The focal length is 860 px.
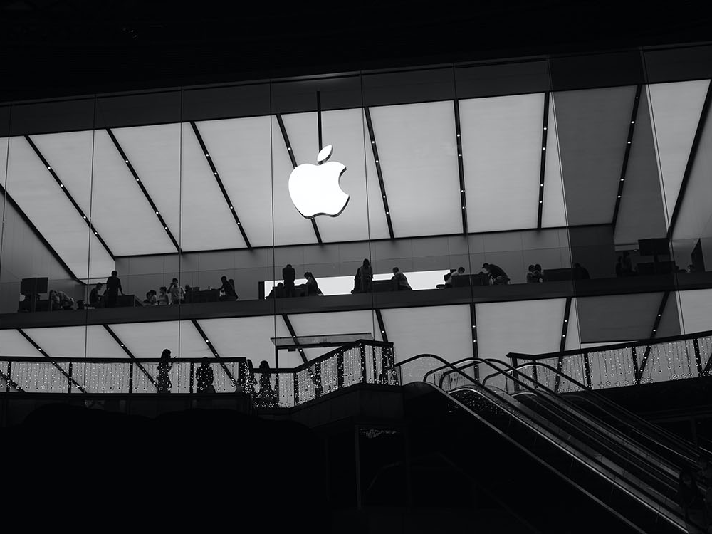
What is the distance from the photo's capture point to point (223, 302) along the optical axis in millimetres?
22963

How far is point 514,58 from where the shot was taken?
893 inches

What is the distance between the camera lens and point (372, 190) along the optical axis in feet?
81.2

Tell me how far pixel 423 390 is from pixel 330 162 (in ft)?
32.2

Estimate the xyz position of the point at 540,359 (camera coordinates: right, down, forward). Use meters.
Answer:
(4.07, 2.03, 19.04)

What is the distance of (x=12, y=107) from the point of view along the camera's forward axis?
78.4 ft

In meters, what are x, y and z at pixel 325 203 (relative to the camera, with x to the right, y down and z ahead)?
(-0.79, -1.66, 22.33)

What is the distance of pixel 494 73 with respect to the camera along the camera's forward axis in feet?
75.5

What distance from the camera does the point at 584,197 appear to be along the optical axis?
22831 mm

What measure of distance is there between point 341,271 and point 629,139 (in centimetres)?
842

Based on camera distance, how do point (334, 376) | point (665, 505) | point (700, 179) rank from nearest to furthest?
point (665, 505)
point (334, 376)
point (700, 179)

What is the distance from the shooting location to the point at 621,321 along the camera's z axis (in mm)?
20969

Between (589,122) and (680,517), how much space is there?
15989mm

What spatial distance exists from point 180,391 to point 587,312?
10.3 meters

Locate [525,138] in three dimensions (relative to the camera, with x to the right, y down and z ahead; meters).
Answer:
(4.78, -3.63, 24.36)

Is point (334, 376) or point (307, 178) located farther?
point (307, 178)

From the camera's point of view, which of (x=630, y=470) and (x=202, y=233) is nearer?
(x=630, y=470)

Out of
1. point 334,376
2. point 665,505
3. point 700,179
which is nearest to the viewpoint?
point 665,505

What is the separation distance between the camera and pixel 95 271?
79.5 feet

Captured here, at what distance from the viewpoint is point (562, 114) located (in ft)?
75.3

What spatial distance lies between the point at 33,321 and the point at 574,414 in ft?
51.5

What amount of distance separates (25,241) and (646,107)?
696 inches

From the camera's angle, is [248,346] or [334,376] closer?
[334,376]
